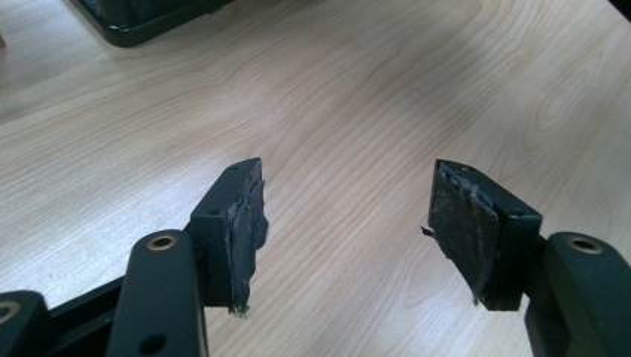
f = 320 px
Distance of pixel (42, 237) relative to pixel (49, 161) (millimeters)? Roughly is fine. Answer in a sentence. Between pixel (49, 161) and pixel (42, 237), the distance is 38 mm.
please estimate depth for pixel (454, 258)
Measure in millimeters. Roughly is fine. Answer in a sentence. Pixel (454, 258) appears at a camera distance of 93 mm.
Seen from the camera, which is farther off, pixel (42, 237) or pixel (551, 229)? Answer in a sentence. Given pixel (42, 237) and pixel (551, 229), the farther one from the lens is pixel (551, 229).
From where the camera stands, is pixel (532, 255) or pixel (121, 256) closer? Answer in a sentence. Of pixel (532, 255) and pixel (121, 256), the one in front from the camera's view is pixel (532, 255).
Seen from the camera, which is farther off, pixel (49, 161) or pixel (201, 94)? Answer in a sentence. Between pixel (49, 161) and pixel (201, 94), the more distant from the lens is pixel (201, 94).
